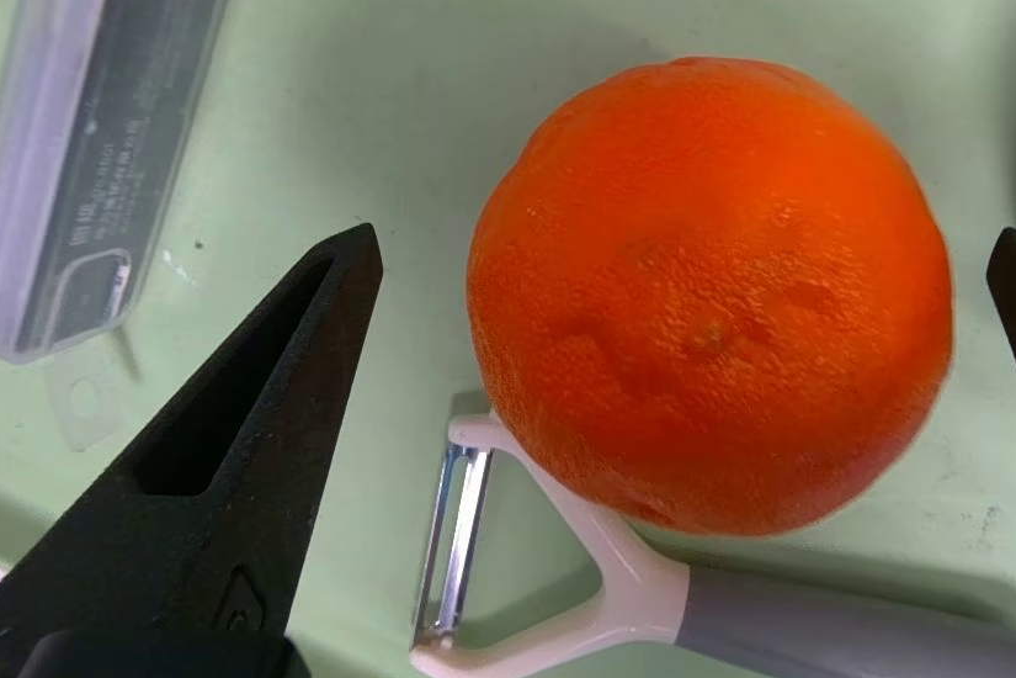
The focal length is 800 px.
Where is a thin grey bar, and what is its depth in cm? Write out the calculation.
Position in the image: (84, 89)
Edges: (2, 69), (193, 114)
Apparent span = √((193 - 2)² + (114 - 69)²) = 196 px
Physical span ≈ 3.4 cm
Distance from the camera = focal length × physical span / apparent span = 800 × 3.4 / 196 = 13.9 cm
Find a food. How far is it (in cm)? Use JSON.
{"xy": [706, 290], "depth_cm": 9.3}
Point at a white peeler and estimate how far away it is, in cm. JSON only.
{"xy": [606, 607], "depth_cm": 17.4}
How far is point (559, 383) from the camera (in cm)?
10.1
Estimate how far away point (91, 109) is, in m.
0.13
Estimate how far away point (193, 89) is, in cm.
16.1
